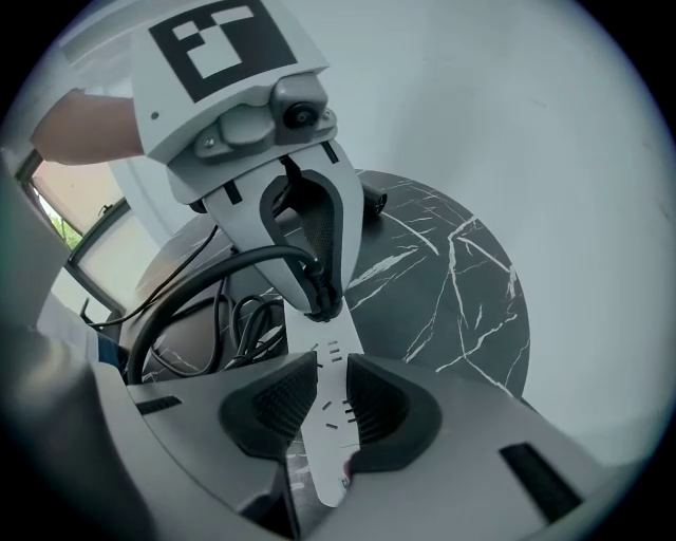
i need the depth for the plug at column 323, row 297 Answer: Roughly 124 millimetres.
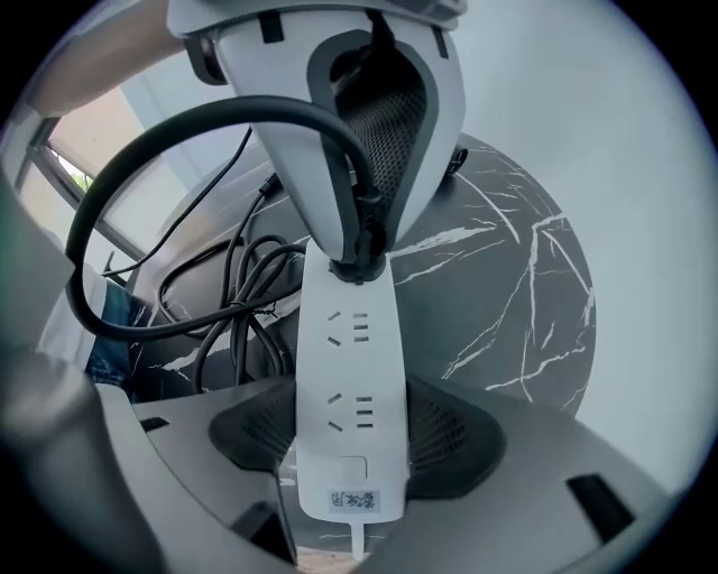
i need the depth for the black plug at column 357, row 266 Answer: Roughly 101 millimetres.
